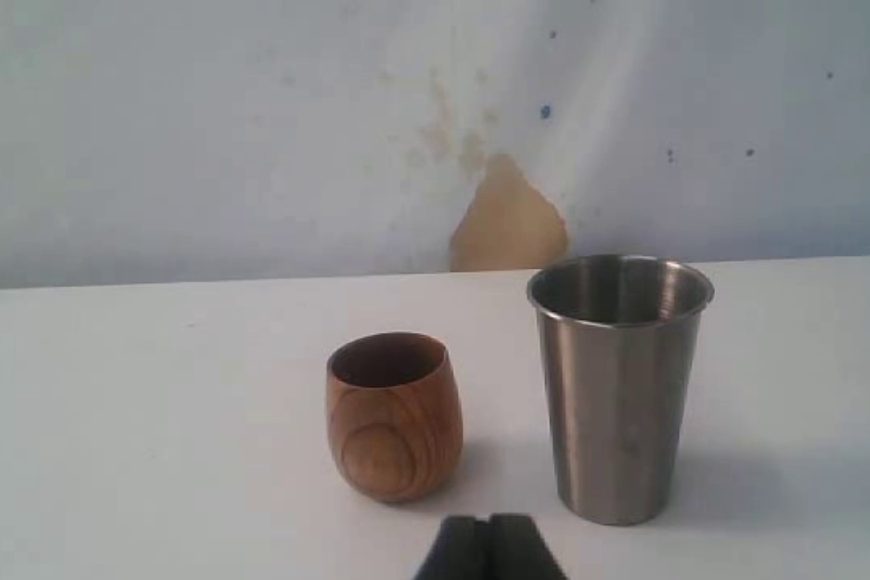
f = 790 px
Query: how wide would u say the wooden cup @ [391, 391] is
[cm]
Result: 6.7 cm
